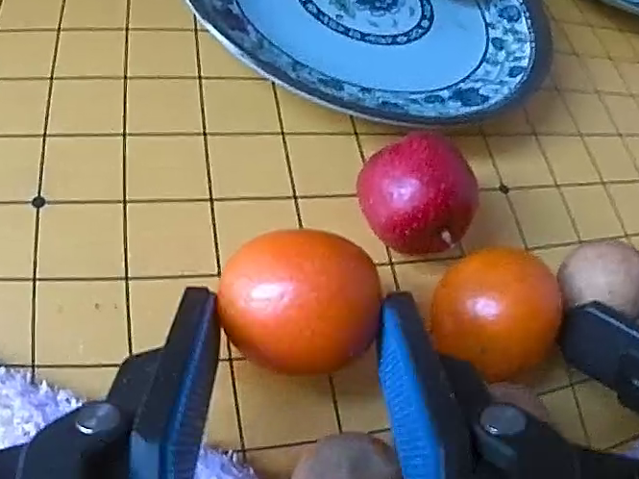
<question>What's the minimum gripper opening that fits around the red fruit located at (415, 189)? Roughly is fine.</question>
<answer>30mm</answer>
<question>closer one? the yellow grid board / the blue-patterned plate located at (346, 29)</question>
<answer>The yellow grid board</answer>
